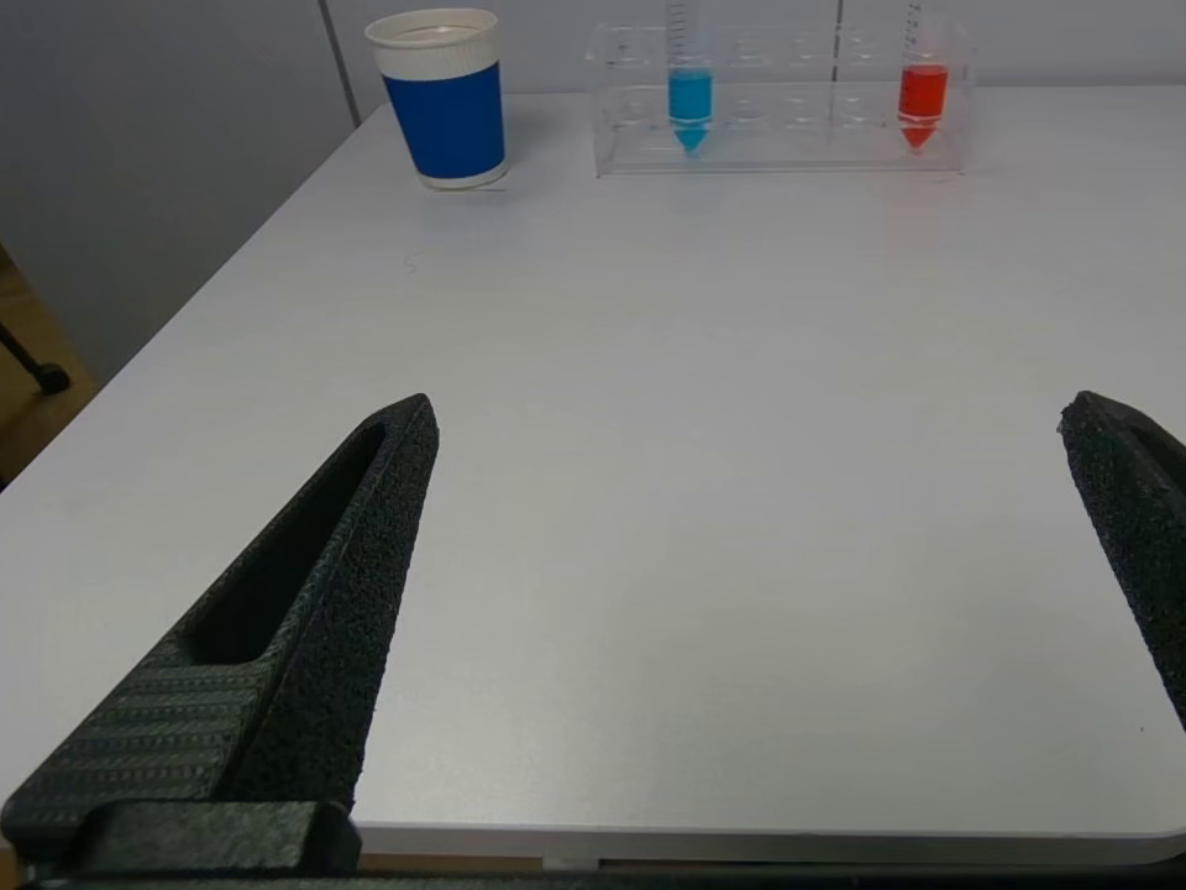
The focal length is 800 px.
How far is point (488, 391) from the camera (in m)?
0.352
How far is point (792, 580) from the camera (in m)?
0.267
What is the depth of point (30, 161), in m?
0.768
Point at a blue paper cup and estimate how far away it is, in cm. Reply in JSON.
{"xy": [434, 45], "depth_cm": 45.2}
